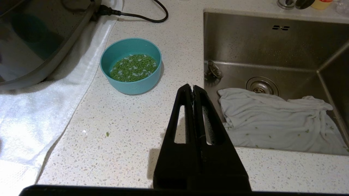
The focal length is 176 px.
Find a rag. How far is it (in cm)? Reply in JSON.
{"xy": [277, 122], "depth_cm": 55.8}
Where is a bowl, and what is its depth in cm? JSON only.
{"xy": [130, 66], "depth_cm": 36.3}
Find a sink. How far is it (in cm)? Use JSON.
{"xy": [275, 49], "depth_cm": 58.9}
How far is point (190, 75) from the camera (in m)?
0.379
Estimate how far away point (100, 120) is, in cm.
32.2
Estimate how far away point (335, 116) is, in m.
0.579
